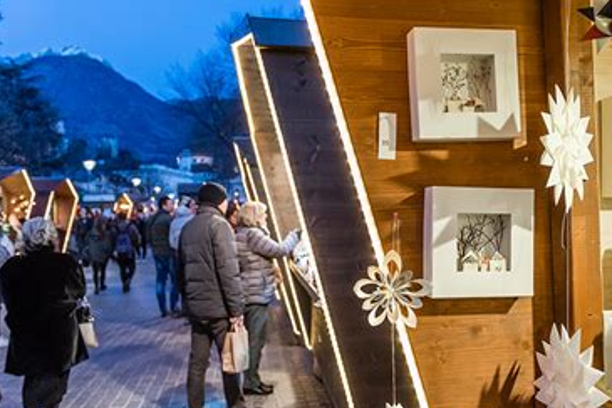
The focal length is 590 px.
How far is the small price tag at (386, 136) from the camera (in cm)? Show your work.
Edge pixels: (387, 112), (386, 160)
Actual size: about 17.4 cm
Size in pixels = sqrt((387 - 386)^2 + (160 - 112)^2) = 48 px
Distance = focal length * actual size / size in pixels = 590 * 17.4 / 48 = 213.9 cm
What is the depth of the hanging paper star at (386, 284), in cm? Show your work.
Edge pixels: (391, 250), (392, 324)
Actual size: about 27.1 cm
Size in pixels = sqrt((392 - 391)^2 + (324 - 250)^2) = 74 px
Distance = focal length * actual size / size in pixels = 590 * 27.1 / 74 = 216.1 cm
